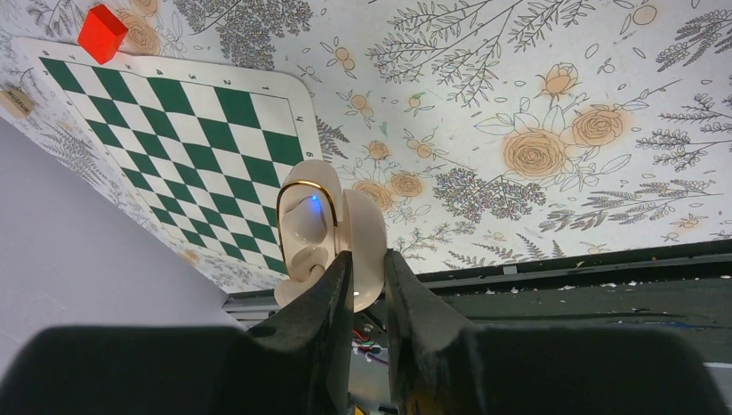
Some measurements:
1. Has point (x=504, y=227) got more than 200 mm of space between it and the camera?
Yes.
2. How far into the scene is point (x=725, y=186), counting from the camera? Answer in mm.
Seen from the camera, point (x=725, y=186) lies at a depth of 224 mm.
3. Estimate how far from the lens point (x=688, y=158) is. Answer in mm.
Point (x=688, y=158) has a depth from the camera of 221 mm.
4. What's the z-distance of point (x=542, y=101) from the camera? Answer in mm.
From the viewpoint of this photo, point (x=542, y=101) is 230 mm away.
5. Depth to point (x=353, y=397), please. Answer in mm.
Point (x=353, y=397) sits 905 mm from the camera.
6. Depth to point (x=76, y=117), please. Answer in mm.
The range from the camera to point (x=76, y=117) is 461 mm.
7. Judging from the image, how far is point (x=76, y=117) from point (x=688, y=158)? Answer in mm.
The 3D distance between point (x=76, y=117) and point (x=688, y=158) comes to 592 mm.
